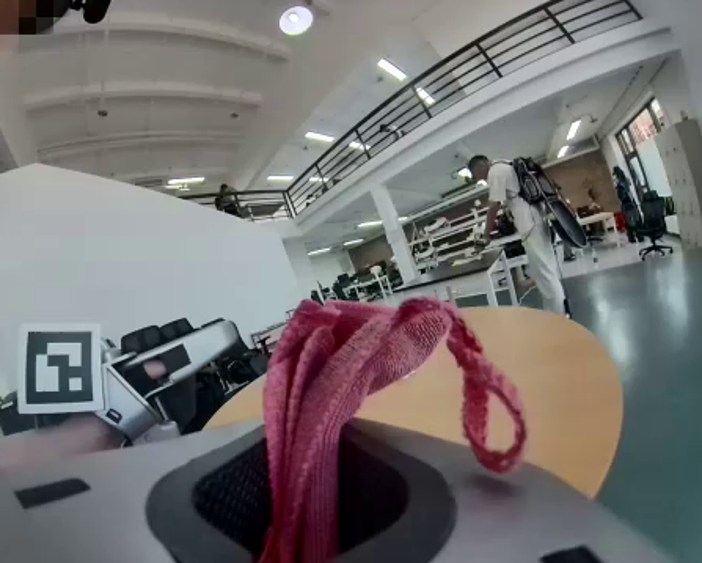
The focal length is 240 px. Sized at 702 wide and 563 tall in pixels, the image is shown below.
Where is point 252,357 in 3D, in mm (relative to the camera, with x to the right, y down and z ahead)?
(-939, 739, 2091)

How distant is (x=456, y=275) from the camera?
1.728 meters

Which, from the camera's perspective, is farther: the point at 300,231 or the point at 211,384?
the point at 300,231

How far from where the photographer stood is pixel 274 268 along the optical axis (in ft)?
10.720

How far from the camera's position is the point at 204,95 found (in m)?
3.276

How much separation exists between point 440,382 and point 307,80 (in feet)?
17.934

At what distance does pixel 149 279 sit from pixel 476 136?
4617mm

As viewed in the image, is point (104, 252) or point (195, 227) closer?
point (104, 252)

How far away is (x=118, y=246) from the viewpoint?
166.9 centimetres

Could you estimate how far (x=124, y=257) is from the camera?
1705 millimetres

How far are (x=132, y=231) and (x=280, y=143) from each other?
411.6 centimetres

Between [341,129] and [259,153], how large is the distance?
2.377 metres

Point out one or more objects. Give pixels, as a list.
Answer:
- red cloth [319,419]

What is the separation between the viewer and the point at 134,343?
115.4 centimetres

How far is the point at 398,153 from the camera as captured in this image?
138.11 inches

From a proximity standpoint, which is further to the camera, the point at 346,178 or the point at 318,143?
the point at 318,143

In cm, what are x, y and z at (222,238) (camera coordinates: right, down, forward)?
(-161.0, -56.9, 271.4)

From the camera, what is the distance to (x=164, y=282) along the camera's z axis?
2.004 m
